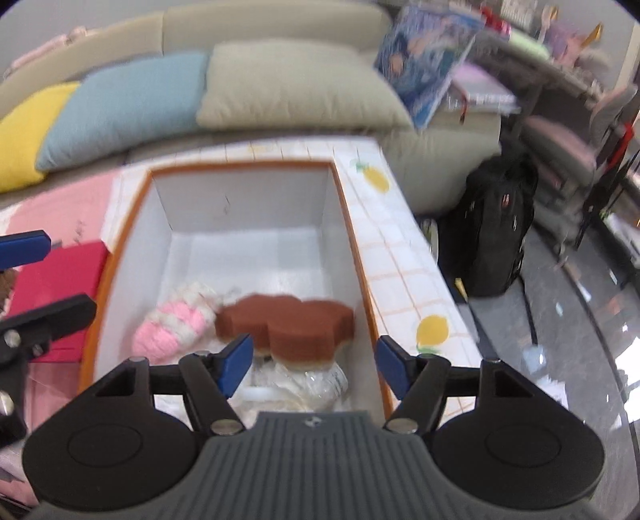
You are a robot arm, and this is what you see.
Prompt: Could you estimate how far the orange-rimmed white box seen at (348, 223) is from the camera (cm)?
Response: Roughly 26.9 cm from the viewpoint.

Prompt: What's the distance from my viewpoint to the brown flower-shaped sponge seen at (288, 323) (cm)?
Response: Somewhere near 23.2 cm.

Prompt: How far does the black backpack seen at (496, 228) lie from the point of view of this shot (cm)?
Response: 70.5 cm from the camera.

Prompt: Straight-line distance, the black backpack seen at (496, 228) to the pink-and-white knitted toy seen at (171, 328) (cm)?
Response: That's roughly 79.1 cm.

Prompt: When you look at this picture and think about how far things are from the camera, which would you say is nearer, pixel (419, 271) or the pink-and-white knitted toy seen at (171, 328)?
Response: The pink-and-white knitted toy seen at (171, 328) is nearer.

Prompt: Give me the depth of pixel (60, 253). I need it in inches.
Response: Somewhere near 8.4 in.

